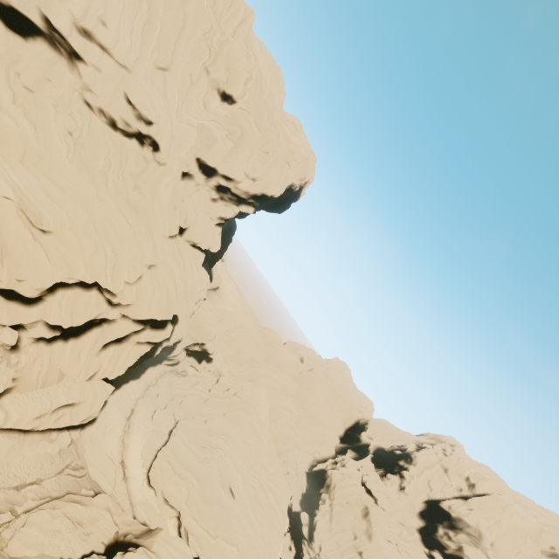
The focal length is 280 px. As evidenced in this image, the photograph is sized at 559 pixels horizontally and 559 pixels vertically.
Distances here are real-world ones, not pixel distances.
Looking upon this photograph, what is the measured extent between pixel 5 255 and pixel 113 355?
47.4 ft

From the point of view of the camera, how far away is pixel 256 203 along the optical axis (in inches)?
1479

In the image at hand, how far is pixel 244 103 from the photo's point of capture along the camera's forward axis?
3516 cm

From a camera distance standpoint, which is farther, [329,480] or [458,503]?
[329,480]

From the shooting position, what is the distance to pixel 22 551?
17.1 m

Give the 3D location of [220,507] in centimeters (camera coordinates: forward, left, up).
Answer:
(3706, 782, -3017)

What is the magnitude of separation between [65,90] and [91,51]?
4.05 m

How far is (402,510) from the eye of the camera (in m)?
54.4

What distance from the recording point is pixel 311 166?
4097 centimetres

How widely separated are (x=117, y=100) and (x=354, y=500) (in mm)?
72388

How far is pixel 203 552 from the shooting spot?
3362cm

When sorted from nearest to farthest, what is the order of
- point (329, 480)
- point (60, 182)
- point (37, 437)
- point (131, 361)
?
1. point (60, 182)
2. point (37, 437)
3. point (131, 361)
4. point (329, 480)

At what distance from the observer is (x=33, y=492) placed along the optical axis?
23.5 meters

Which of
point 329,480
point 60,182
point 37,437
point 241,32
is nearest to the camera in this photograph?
point 60,182

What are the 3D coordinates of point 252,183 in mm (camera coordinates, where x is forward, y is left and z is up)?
(35219, 3357, 12051)

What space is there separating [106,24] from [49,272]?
2219 centimetres

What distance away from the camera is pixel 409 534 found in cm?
5475

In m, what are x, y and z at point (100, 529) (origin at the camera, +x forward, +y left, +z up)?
(21.91, 14.07, -19.61)

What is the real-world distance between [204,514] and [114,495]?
1186 cm

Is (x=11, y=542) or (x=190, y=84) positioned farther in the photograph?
(x=190, y=84)

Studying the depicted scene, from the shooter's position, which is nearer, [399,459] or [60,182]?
[60,182]

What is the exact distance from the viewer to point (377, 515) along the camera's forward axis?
2108 inches

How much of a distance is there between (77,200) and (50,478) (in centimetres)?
2517
